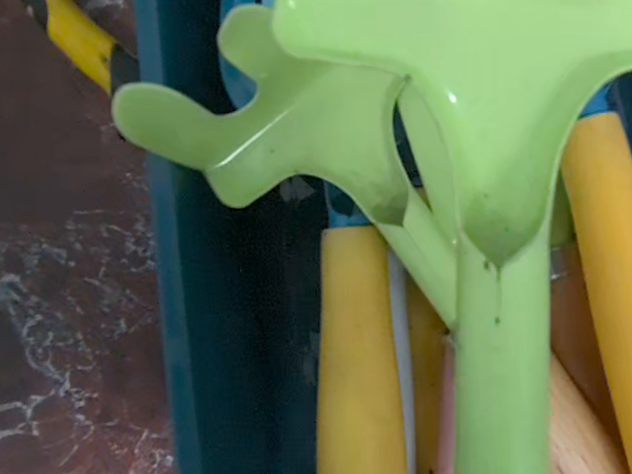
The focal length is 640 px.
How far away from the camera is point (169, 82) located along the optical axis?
176 mm

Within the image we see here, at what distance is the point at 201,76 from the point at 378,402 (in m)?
0.096

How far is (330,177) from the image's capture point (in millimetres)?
168

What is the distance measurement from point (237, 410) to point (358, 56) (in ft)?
0.423

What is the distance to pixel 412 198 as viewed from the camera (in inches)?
6.34

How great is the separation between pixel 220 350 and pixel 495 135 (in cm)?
12.4

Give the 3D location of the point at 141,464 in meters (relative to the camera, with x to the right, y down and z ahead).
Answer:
(-0.052, 0.069, 0.238)

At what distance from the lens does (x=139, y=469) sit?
237mm

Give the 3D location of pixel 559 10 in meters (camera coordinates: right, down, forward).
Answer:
(0.032, -0.028, 0.078)

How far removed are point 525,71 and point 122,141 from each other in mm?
189

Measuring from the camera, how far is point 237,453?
0.623ft

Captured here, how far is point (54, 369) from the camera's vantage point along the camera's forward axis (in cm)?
24.3

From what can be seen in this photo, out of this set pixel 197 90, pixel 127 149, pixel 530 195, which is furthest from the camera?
pixel 127 149

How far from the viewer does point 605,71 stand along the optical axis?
3.03 inches

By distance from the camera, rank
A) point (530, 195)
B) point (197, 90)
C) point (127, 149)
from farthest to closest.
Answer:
point (127, 149)
point (197, 90)
point (530, 195)

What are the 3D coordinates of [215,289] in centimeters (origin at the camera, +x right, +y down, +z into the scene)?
(-2.4, 1.3, 19.0)

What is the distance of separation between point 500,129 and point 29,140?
20.6 cm

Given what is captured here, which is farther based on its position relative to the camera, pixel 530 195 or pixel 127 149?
pixel 127 149

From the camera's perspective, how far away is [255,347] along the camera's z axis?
215 mm

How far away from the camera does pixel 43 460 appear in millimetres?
242

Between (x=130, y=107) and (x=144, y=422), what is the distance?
117 millimetres

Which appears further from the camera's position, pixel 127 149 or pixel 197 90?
pixel 127 149
